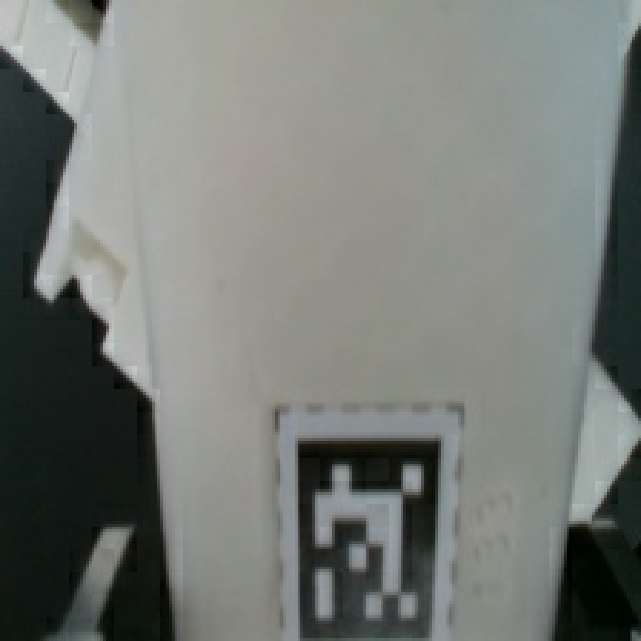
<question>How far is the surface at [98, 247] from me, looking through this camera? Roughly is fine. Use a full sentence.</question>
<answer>The surface at [98, 247] has a depth from the camera of 92 millimetres.</answer>
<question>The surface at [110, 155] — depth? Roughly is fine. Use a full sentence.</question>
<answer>As far as I can tell, the surface at [110, 155] is 88 millimetres from the camera.</answer>
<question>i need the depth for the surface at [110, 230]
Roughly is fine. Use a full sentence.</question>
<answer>Looking through the camera, the surface at [110, 230] is about 90 millimetres away.</answer>
